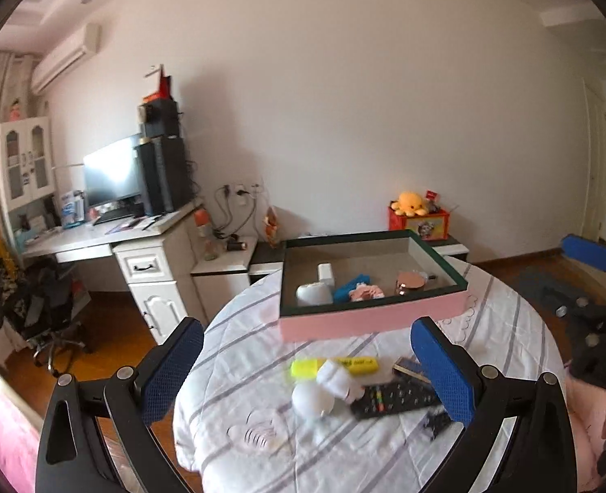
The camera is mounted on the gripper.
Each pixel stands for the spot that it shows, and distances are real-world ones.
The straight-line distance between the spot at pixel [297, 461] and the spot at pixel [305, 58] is 154.2 centimeters.
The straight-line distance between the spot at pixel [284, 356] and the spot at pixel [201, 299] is 104.8 centimeters.
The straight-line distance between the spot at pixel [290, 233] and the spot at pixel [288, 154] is 45.8 centimeters.
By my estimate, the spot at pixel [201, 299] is 121.1 centimeters from the camera.
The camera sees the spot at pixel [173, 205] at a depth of 108.6 centimeters.
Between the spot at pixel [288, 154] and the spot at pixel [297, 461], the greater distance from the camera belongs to the spot at pixel [288, 154].
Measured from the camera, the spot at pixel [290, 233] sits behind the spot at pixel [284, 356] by 117.6 centimeters.
